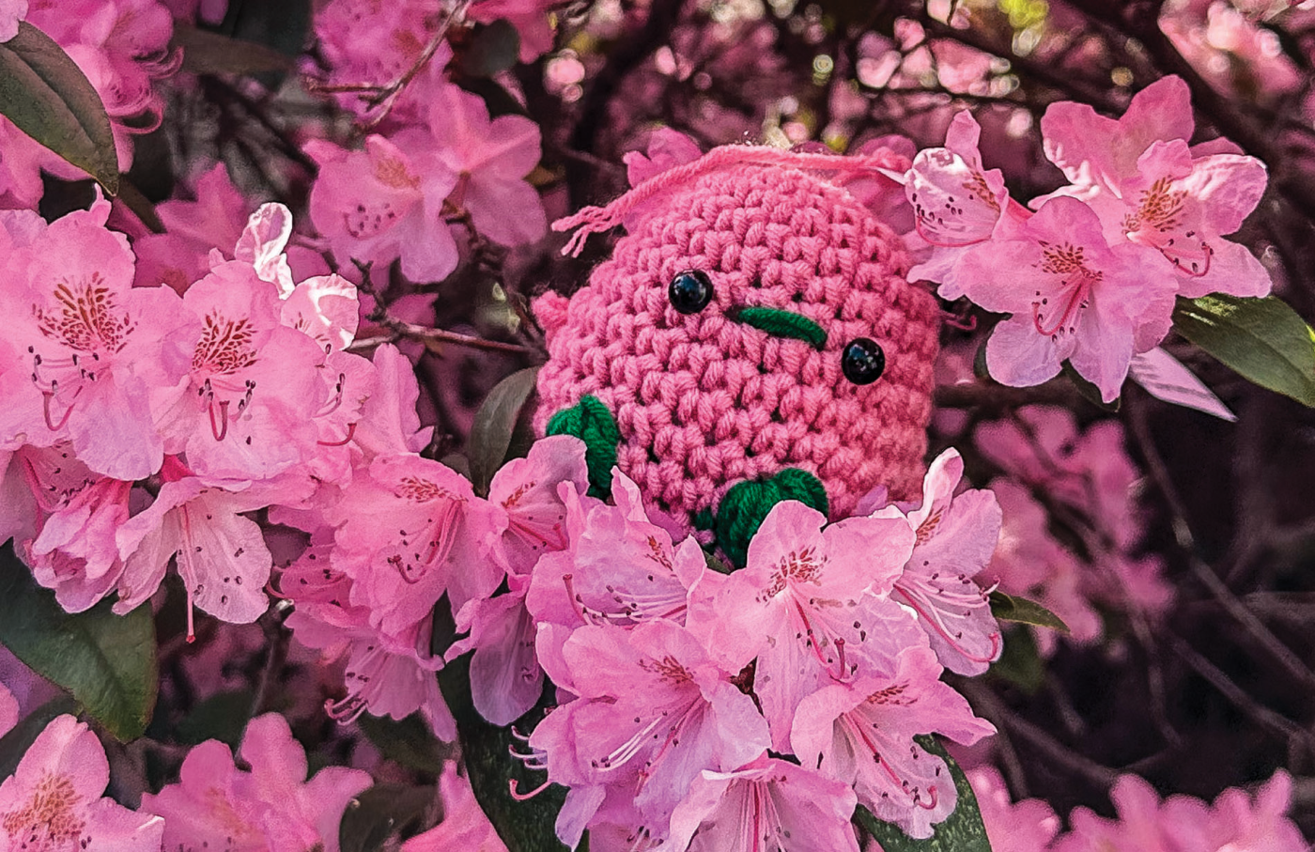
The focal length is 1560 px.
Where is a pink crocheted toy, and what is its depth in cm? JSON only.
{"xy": [745, 344], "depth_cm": 34.0}
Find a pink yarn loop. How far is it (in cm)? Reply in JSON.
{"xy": [703, 168], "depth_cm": 37.5}
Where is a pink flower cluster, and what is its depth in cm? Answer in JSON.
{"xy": [1089, 234], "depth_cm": 33.5}
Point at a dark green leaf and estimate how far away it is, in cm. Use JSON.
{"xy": [497, 425], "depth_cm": 39.1}
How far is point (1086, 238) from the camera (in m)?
0.336
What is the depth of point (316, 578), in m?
0.370
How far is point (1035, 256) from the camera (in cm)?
34.6
